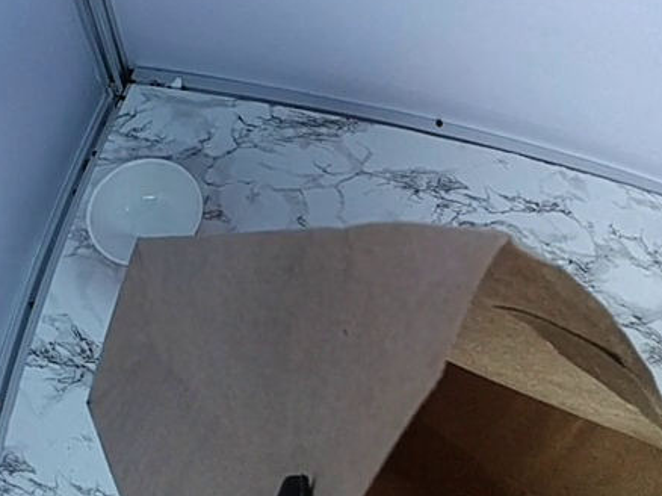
| real distance point (641,105) to point (144,64) | 0.642 meters |
| camera depth of point (439,161) | 0.600 meters |
| point (71,327) distance to camera | 0.472 meters |
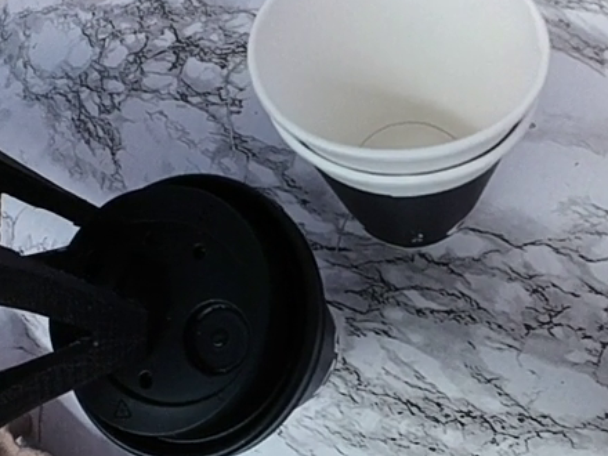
| real distance point (230,426) to point (98,368) | 0.038 meters |
| camera depth of point (199,97) | 0.303 meters |
| point (283,158) distance to camera | 0.271 meters |
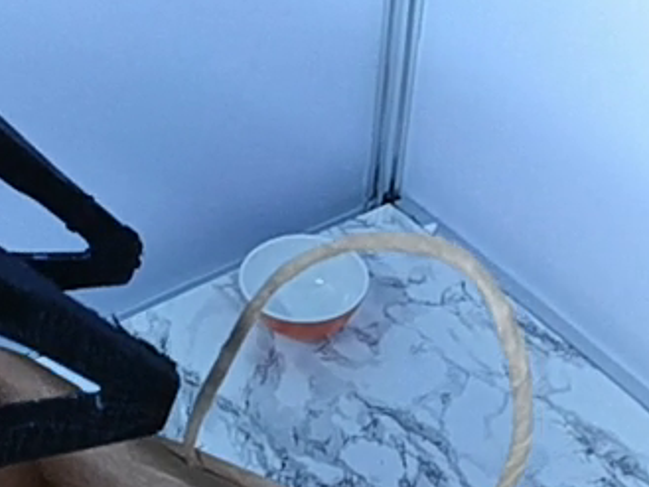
| real distance point (170,324) to point (184,123) | 0.193 meters |
| camera depth of point (454,60) | 0.697 meters |
| point (565,474) distance to camera | 0.525 meters |
